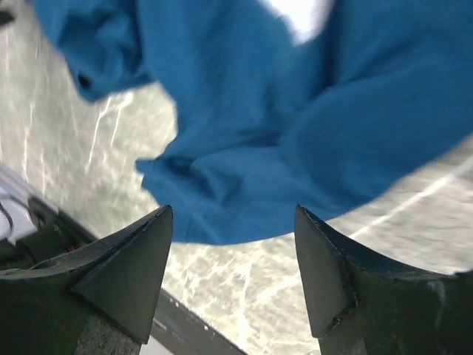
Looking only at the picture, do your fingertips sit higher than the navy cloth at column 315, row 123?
No.
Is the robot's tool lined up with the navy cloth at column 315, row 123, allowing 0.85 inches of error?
No.
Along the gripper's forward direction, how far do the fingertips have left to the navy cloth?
Something like 2.7 inches.
